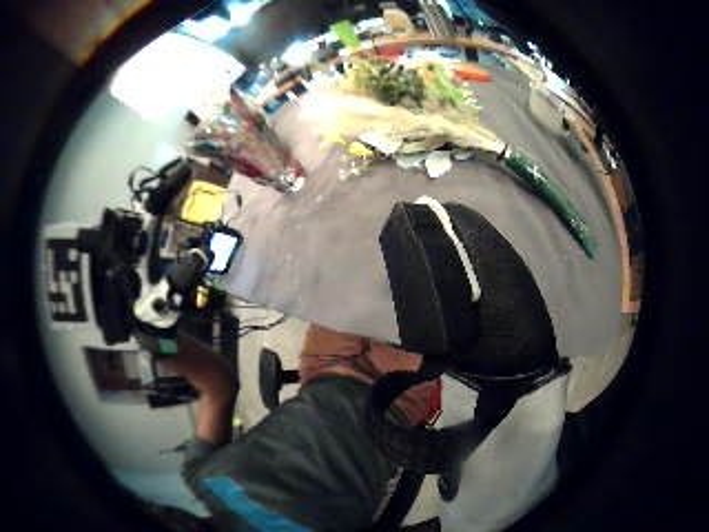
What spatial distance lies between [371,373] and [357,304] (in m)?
0.282

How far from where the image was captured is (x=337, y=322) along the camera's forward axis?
0.273 metres

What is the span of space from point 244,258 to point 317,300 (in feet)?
0.980

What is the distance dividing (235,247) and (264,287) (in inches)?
8.12

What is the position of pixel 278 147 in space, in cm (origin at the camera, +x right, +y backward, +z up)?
(-12.2, -26.1, 24.6)

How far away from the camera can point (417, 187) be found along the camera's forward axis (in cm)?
23.3

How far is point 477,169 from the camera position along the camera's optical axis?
18.9 centimetres

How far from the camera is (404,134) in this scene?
0.196m

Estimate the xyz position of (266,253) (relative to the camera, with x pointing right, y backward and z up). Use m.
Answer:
(-0.183, -0.389, 0.058)

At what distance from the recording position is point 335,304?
27.8 centimetres

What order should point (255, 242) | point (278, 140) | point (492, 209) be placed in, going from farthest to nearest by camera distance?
point (255, 242)
point (278, 140)
point (492, 209)

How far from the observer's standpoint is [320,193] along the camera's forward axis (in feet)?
1.062

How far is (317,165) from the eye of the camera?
0.341 m

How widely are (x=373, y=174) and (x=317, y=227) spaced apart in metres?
0.141

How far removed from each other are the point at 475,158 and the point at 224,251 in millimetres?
636

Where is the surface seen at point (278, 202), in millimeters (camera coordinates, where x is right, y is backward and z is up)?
(-163, -395, 189)

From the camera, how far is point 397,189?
0.814ft

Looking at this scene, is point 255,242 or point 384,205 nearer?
point 384,205

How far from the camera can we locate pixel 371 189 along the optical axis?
270mm

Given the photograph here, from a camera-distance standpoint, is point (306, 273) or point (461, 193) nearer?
point (461, 193)

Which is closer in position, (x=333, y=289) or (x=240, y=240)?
(x=333, y=289)

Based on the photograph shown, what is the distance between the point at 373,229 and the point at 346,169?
14.3 centimetres

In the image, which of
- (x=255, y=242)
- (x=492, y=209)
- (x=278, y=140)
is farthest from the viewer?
(x=255, y=242)
